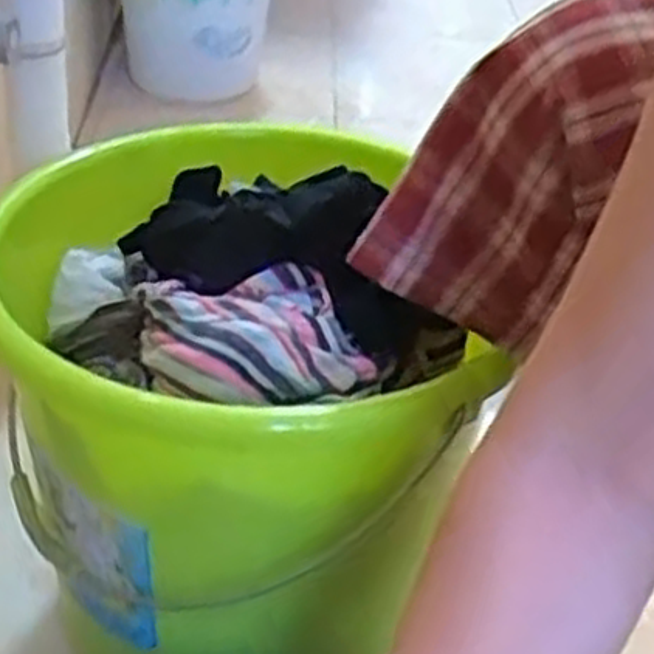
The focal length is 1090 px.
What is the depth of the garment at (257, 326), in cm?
57.1
